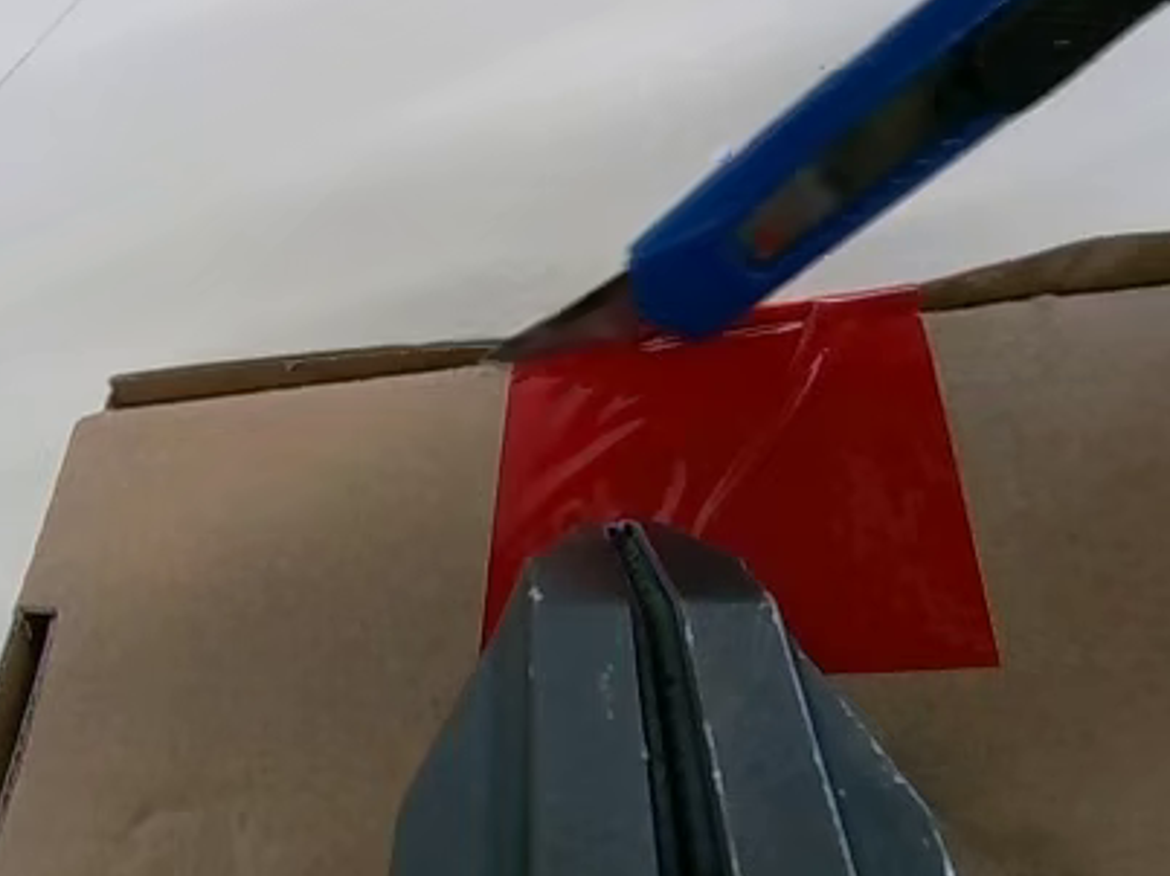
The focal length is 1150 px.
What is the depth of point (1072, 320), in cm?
11.3
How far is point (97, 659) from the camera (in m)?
0.112
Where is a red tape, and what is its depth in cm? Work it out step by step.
Position in the image: (744, 477)
Endpoints: (497, 500), (958, 478)
Apparent span = sqrt((958 - 497)^2 + (500 - 478)^2) = 462 px
Real span: about 4.3 cm
Depth = focal length * real span / apparent span = 1150 * 4.3 / 462 = 10.7 cm
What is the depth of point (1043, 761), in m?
0.089
